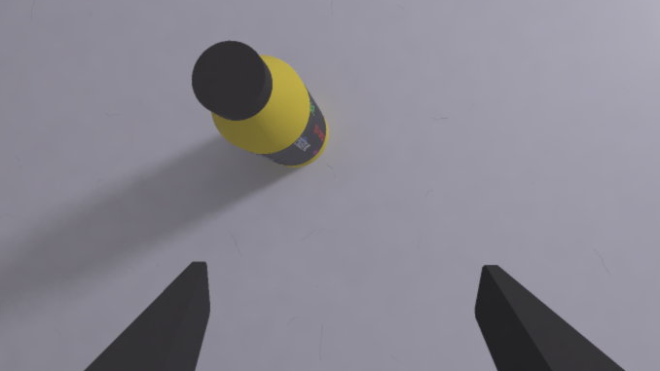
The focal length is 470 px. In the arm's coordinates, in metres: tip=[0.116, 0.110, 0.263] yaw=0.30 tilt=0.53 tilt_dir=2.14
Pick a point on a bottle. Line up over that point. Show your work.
Bottle: pixel (260, 104)
Going straight down, the gripper lands at: (365, 237)
Gap right in the image ~ -0.038 m
Gap up in the image ~ 0.061 m
Image right, in the arm's axes = (cos(yaw), sin(yaw)) = (cos(0.30), sin(0.30)) = (0.955, 0.296)
Image up, in the arm's axes = (-sin(yaw), cos(yaw)) = (-0.296, 0.955)
Move = gap right * image right + gap up * image up = -0.038 * (0.955, 0.296) + 0.061 * (-0.296, 0.955) = (-0.054, 0.047) m
New position = tip + move = (0.116, 0.110) + (-0.054, 0.047) = (0.062, 0.157) m
Length of the move = sqrt((-0.054)**2 + 0.047**2) = 0.072 m
Lined up to begin with (within 0.02 m)? 0.072 >= 0.02, so no
